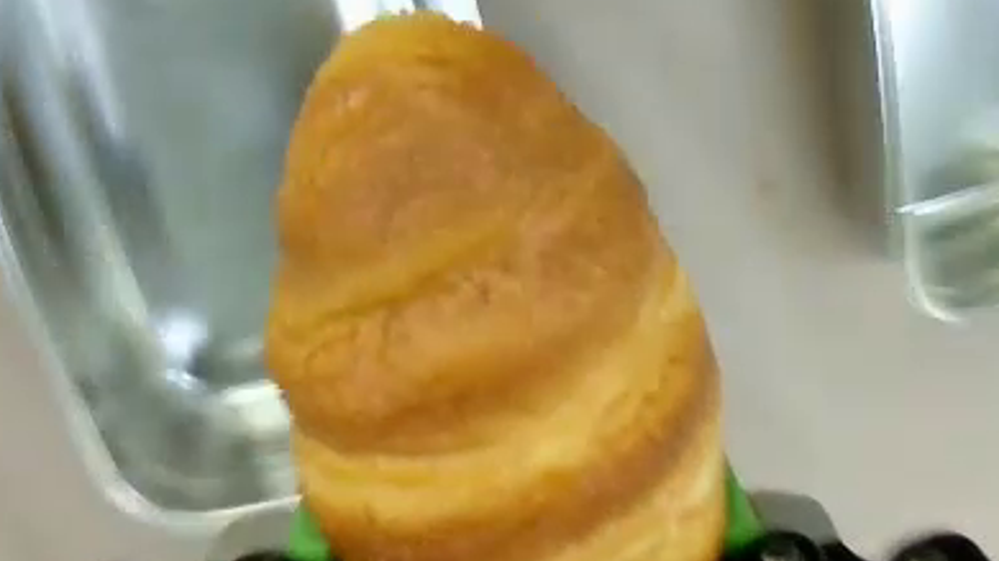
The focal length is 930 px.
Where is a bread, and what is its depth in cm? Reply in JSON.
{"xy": [490, 357], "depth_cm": 9.4}
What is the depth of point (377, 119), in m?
0.10
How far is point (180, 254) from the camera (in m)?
0.28
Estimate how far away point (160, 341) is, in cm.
28.2
